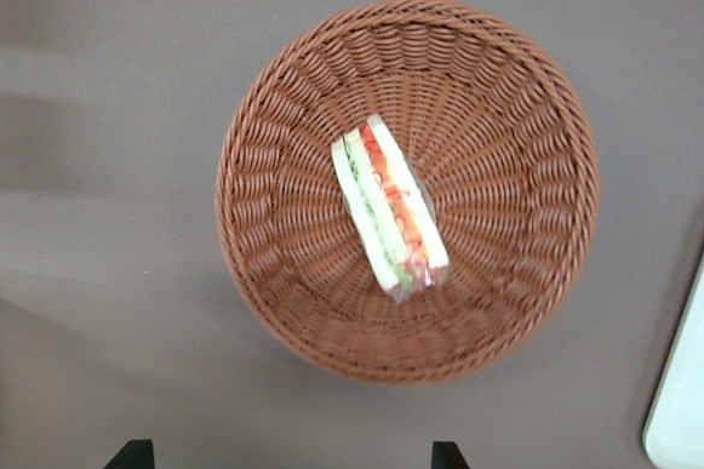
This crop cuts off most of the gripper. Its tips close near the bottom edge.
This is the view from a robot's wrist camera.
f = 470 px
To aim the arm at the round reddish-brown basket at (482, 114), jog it 13.6cm right and 16.2cm up.
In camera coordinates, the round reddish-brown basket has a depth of 38.0cm.
